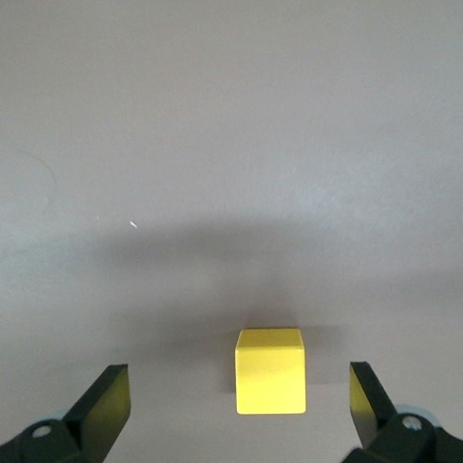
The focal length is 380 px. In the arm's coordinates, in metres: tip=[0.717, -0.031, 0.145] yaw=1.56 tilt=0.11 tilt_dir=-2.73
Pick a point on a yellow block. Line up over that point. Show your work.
Yellow block: at (269, 355)
Where the gripper would land: (257, 304)
Offset right in the image ≈ 0.010 m
Offset up in the image ≈ -0.025 m
Image right, in the arm's axes = (cos(yaw), sin(yaw)) = (cos(1.56), sin(1.56)) = (0.011, 1.000)
Image up, in the arm's axes = (-sin(yaw), cos(yaw)) = (-1.000, 0.011)
Move = offset right · image right + offset up · image up = 0.010 · (0.011, 1.000) + (-0.025) · (-1.000, 0.011) = (0.025, 0.010) m
Goal = tip + move = (0.717, -0.031) + (0.025, 0.010) = (0.742, -0.021) m
Length of the move = √(0.025² + 0.010²) = 0.027 m
Lined up before moving (within 0.02 m)? 0.027 ≥ 0.02, so no
